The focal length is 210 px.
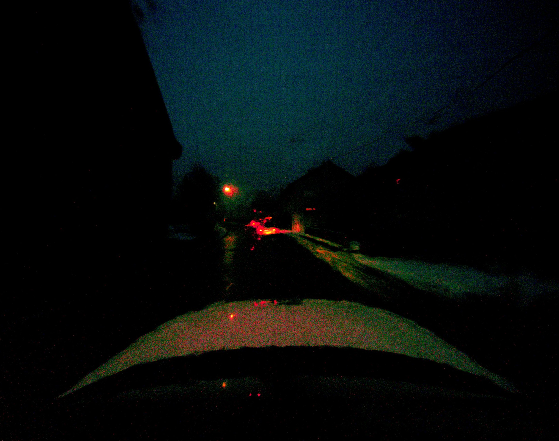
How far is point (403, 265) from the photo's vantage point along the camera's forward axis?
22.4 ft

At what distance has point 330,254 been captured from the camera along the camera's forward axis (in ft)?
28.1

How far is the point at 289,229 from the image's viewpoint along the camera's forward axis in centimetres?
2873

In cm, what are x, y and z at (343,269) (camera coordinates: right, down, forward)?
(180, 148, 631)

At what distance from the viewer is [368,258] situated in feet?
25.0

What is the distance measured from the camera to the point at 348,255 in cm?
840

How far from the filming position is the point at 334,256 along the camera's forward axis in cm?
821

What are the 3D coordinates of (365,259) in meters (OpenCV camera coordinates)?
(2.89, 1.41, 7.34)

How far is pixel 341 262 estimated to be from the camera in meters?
7.02

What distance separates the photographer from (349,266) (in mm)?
6473

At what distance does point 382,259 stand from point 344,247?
9.69ft

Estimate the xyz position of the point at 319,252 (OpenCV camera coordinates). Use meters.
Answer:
(1.63, 1.47, 9.43)

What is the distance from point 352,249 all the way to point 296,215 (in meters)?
16.1

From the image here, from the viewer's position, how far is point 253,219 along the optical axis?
32.2 meters
